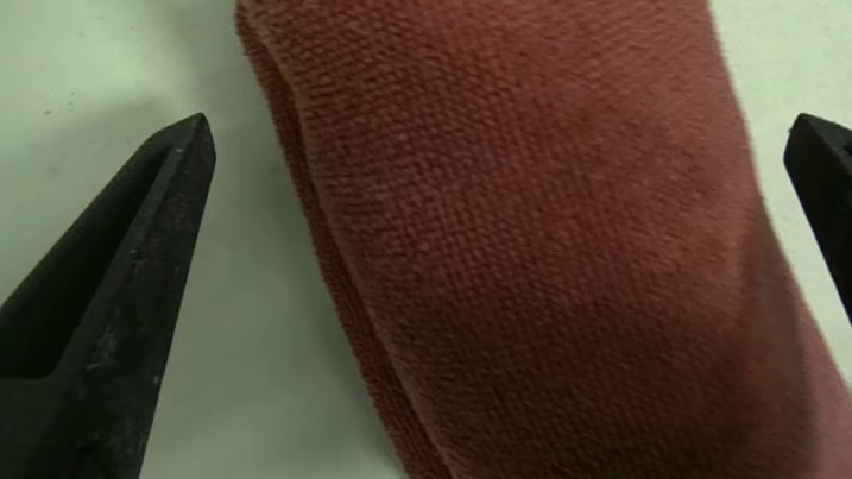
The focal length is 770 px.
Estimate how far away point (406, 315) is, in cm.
9.9
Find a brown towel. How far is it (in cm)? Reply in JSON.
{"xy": [478, 19], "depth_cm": 8.5}
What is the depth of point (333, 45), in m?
0.086
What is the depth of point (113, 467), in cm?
8.1
